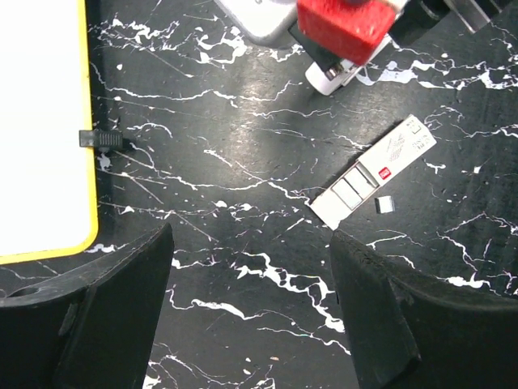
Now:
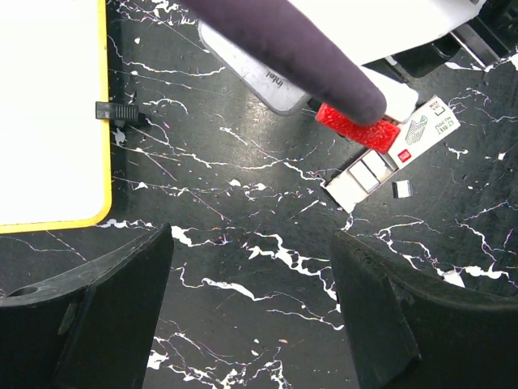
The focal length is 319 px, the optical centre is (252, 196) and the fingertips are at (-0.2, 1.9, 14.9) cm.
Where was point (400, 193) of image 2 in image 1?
[383, 209]
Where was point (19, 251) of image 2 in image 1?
[4, 280]
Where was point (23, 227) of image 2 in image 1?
[9, 258]
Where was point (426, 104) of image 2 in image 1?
[403, 122]
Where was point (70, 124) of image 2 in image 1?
[53, 152]
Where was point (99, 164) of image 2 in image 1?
[85, 191]
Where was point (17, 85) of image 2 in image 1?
out of view
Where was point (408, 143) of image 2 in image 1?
[388, 160]
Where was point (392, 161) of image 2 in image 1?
[373, 178]
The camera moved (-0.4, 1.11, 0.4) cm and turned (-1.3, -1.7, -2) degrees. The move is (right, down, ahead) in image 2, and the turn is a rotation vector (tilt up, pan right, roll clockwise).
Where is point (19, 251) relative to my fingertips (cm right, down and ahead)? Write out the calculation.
Match in image 1: (4, 280)
Lens distortion: small
With the camera's turn undone = (4, 280) rotated by (1.3, 1.7, 2) degrees = (18, 262)
Parallax in y = 262 - 251 = 11 px
Pixels from centre = 262 - 196 = 66 px
Depth = (focal length · move down - pixels from centre · move ahead) / parallax = (319 · 1.11 - 66 · 0.4) / 11 = (354.09 - 26.4) / 11 = 327.69 / 11 = 29.8 cm
Right of the camera ≈ -22.2 cm
Down from the camera ≈ 5.2 cm
Offset = (right, down, depth) - fingertips = (-22.2, 5.2, 29.8) - (-0.2, 1.9, 14.9) = (-22.0, 3.3, 14.9) cm
Between the fingers? no
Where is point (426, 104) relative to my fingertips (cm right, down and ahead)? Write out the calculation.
Match in image 1: (403, 122)
Lens distortion: small, but there's too little parallax to triangulate reliably
Estimated depth ≈ 23.7 cm
Right of the camera ≈ 13.1 cm
Down from the camera ≈ -6.9 cm
Offset = (right, down, depth) - fingertips = (13.1, -6.9, 23.7) - (-0.2, 1.9, 14.9) = (13.3, -8.8, 8.8) cm
Between the fingers? no
